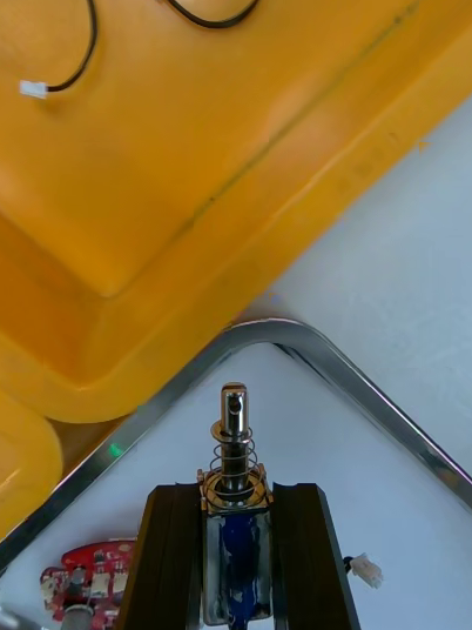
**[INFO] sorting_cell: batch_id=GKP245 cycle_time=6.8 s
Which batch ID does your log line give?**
Batch ID GKP245

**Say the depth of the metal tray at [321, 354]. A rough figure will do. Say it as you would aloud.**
Twenty centimetres

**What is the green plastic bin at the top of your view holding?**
The bin at the top is orange, not green, and it has black wires in it, one ending in a small white connector.

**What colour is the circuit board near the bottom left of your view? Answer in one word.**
Red

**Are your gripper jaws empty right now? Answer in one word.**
No

